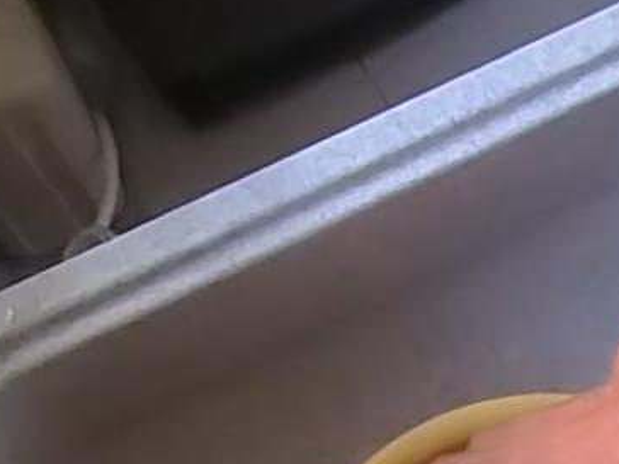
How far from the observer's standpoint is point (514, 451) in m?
0.47

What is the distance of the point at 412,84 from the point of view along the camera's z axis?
1.54 metres

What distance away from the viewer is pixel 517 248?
0.58m

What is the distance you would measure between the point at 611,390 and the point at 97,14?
1334 millimetres

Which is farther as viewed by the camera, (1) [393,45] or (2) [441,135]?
(1) [393,45]

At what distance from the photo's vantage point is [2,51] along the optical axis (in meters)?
1.05

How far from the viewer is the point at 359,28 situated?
1427 mm

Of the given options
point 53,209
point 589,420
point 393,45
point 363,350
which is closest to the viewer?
point 589,420

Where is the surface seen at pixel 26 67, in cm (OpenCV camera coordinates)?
(-30.2, -17.5, 106.7)

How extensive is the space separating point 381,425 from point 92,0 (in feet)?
3.84

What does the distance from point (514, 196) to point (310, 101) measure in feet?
3.16

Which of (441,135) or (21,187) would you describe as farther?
(21,187)

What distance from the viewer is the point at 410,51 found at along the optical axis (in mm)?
1504

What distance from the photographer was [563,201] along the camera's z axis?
0.57 metres

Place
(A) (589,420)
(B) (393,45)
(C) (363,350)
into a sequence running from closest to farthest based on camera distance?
(A) (589,420), (C) (363,350), (B) (393,45)

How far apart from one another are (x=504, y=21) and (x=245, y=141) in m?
0.45

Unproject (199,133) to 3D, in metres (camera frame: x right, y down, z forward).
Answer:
(-0.163, -0.147, 1.476)

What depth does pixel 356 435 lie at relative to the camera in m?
0.60

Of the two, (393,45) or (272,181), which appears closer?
(272,181)

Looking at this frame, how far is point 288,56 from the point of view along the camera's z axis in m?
1.43

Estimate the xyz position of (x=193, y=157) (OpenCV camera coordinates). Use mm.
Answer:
(-176, -113, 1495)

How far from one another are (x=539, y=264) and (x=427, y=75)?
0.98m

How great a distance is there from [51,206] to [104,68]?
503 millimetres
